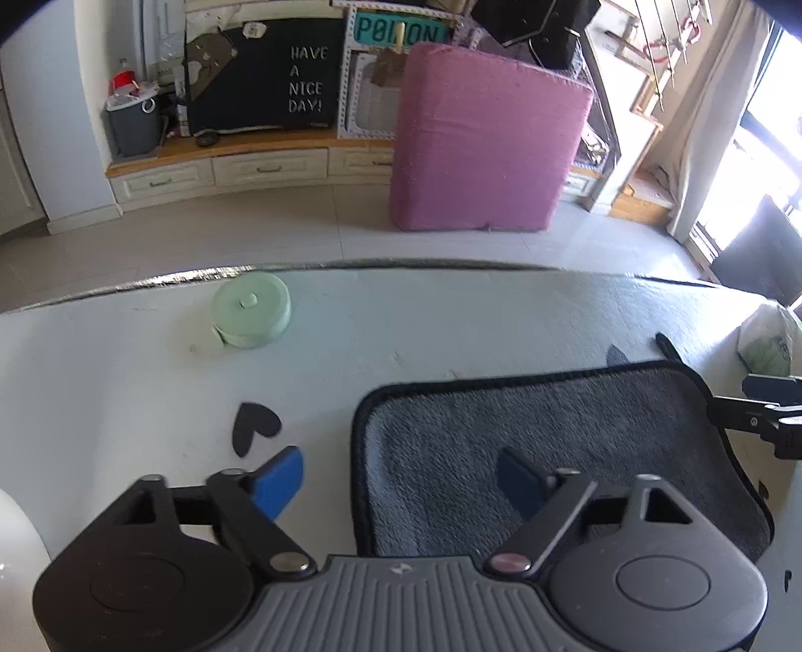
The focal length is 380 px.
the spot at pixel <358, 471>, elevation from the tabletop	1.5 centimeters
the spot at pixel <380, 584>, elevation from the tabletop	12.2 centimeters
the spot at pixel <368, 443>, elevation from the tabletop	1.6 centimeters
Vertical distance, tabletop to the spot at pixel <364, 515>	1.9 centimeters
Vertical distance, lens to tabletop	18.8 centimeters
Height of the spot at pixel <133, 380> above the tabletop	0.0 centimeters
